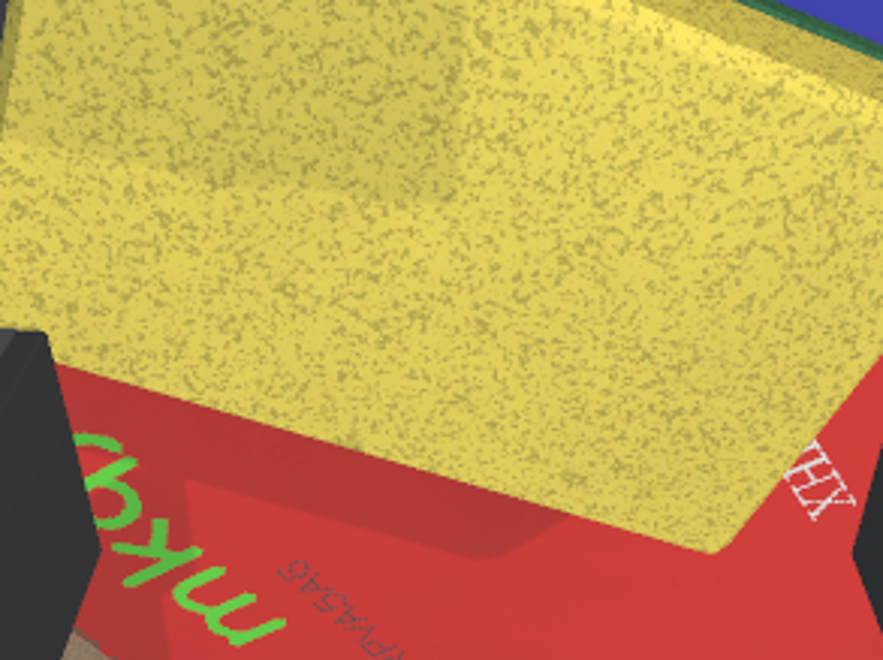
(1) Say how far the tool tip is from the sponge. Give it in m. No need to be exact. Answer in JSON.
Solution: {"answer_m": 0.04}
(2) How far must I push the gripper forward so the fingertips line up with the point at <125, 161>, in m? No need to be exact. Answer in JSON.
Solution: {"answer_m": 0.04}
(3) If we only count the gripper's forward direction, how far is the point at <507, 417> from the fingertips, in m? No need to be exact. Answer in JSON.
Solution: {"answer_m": 0.04}
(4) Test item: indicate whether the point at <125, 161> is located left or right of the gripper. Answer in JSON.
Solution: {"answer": "left"}
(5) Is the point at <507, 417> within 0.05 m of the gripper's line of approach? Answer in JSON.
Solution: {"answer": true}
